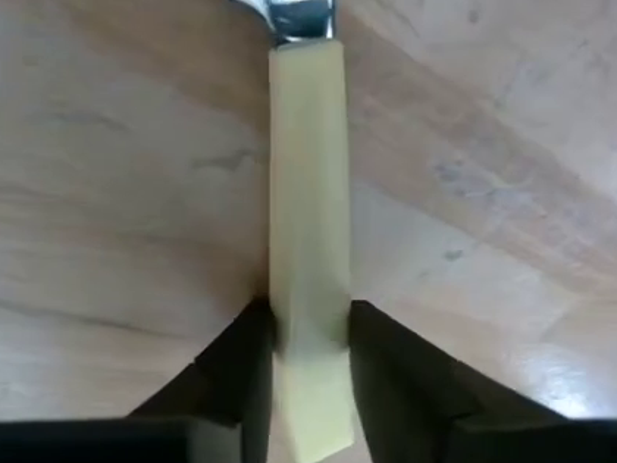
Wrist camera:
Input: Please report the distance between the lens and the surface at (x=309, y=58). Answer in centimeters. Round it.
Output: About 8 cm
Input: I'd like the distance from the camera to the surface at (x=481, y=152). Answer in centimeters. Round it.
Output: About 10 cm
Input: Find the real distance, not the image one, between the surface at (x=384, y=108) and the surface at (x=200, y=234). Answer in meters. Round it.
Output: About 0.04 m
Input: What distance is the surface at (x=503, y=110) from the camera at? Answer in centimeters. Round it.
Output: About 10 cm
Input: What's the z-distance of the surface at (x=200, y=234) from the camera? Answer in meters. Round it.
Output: About 0.09 m
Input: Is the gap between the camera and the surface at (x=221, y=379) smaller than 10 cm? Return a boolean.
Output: True
